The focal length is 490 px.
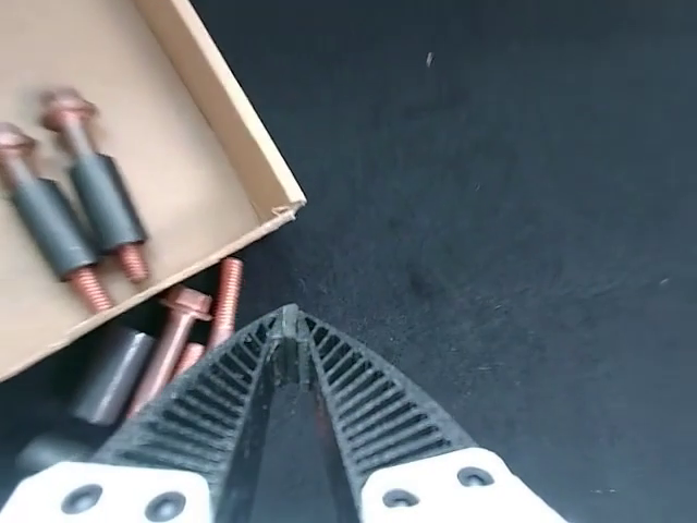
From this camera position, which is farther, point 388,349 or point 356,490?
point 388,349

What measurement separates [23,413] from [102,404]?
30 millimetres

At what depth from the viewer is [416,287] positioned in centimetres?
19.9

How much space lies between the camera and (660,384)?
225 mm

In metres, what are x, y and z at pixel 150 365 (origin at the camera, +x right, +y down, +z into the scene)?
(-0.063, 0.037, 0.165)

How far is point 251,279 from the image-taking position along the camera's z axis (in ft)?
0.596

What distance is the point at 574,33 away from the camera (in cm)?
24.0

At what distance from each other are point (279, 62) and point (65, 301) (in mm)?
118

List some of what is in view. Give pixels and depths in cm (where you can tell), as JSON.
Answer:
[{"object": "cardboard box", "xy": [229, 104]}, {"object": "loose copper bolts", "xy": [191, 321], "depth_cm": 17.0}, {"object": "dark sleeve", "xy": [109, 376], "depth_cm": 15.7}]

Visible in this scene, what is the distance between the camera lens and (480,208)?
0.212m

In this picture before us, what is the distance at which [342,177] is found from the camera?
197 millimetres

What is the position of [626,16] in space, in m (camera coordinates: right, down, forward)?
(0.146, -0.120, 0.252)

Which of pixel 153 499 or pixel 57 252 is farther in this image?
pixel 57 252

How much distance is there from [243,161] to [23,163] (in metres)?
0.069

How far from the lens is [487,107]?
22.0 centimetres

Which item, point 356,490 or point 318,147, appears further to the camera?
point 318,147

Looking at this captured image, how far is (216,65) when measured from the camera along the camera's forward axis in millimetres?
144

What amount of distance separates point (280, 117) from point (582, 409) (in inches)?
6.90
